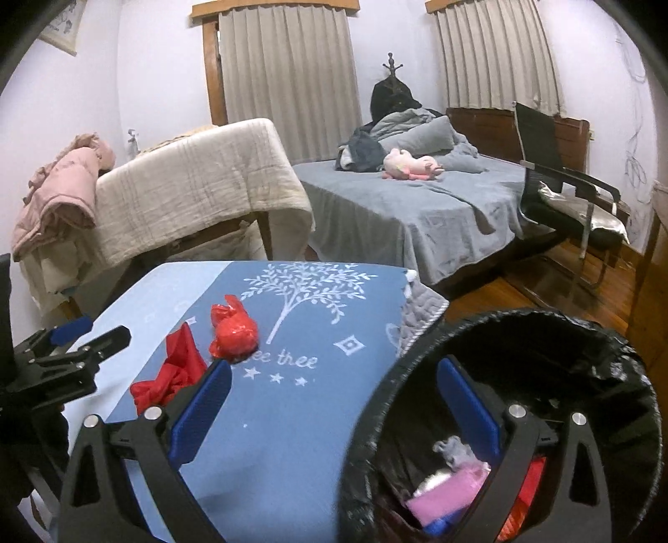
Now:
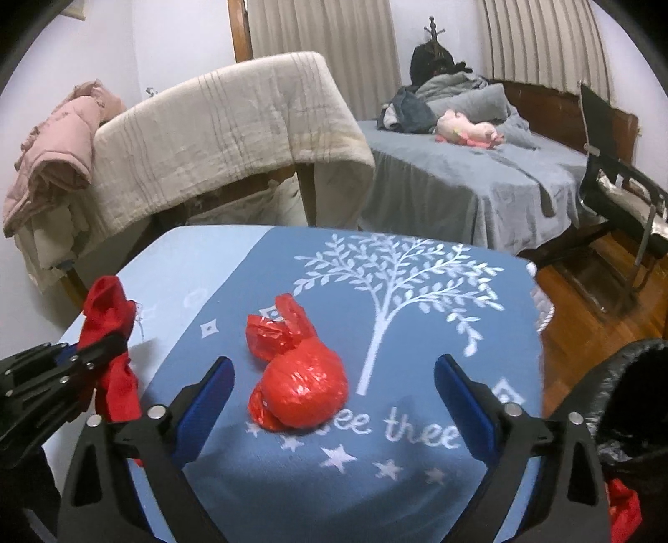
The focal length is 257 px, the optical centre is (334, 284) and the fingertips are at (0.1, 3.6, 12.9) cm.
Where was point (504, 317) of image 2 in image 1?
[365, 303]
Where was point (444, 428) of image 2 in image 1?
[309, 358]
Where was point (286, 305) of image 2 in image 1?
[230, 298]
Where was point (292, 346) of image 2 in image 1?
[230, 316]
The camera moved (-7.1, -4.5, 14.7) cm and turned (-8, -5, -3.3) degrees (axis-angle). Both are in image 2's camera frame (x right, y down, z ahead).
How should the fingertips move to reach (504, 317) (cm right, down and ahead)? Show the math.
In image 1: (365, 303)
Lens distortion: too large to triangulate
Depth ≈ 17.6 cm
Right of the camera ≈ 13.9 cm
Down from the camera ≈ 2.7 cm
Offset = (right, down, depth) − fingertips = (13.9, 2.7, 17.6) − (0.1, 3.6, 12.9) = (13.8, -0.9, 4.7) cm
Between the fingers? no
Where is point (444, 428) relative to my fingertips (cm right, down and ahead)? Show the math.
In image 1: (309, 358)
Lens distortion: too large to triangulate
Depth ≈ 12.4 cm
Right of the camera ≈ 6.5 cm
Down from the camera ≈ 8.5 cm
Offset = (right, down, depth) − fingertips = (6.5, 8.5, 12.4) − (0.1, 3.6, 12.9) = (6.4, 4.9, -0.5) cm
Between the fingers? no
